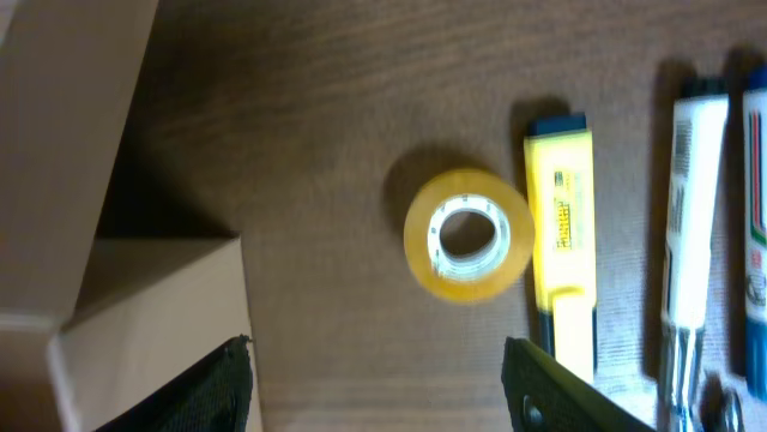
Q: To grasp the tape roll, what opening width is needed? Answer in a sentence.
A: I'd put it at 5.4 cm.
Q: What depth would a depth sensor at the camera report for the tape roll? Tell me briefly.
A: Depth: 16.9 cm.
